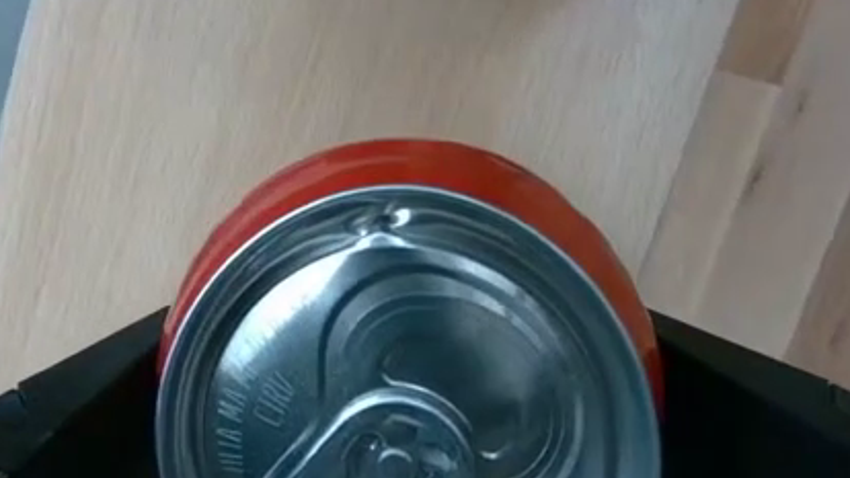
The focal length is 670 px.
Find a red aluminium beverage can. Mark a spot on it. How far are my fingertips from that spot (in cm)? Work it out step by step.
Where the fingertips would meet: pixel (407, 337), depth: about 11.0 cm
Red aluminium beverage can: pixel (411, 388), depth: about 8.2 cm
Ahead = object depth - fingertip depth = 8.2 - 11.0 = -2.8 cm
Right of the fingertips: about -0.2 cm
Down from the fingertips: about 0.2 cm
Total distance = sqrt(ahead^2 + right^2 + down^2) = sqrt((-2.8)^2 + (-0.2)^2 + 0.2^2) = 2.8 cm
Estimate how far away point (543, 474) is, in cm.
8.3
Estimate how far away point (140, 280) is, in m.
0.203
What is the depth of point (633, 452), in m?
0.080
